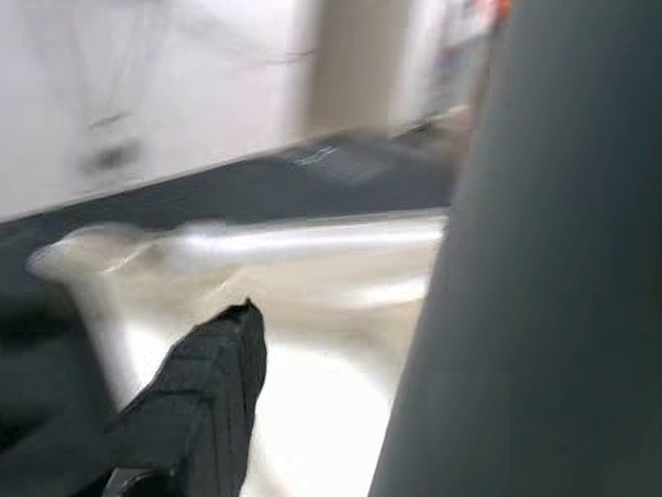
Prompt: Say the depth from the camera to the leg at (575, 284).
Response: The leg at (575, 284) sits about 1.6 inches away.

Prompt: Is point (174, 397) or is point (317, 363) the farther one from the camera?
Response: Point (317, 363) lies farther out.

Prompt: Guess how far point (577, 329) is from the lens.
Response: Estimated at 1.6 inches.

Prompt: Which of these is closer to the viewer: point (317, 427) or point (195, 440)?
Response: Point (195, 440), I think.

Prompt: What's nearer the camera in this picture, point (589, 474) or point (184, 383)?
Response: Point (589, 474), by the look of it.

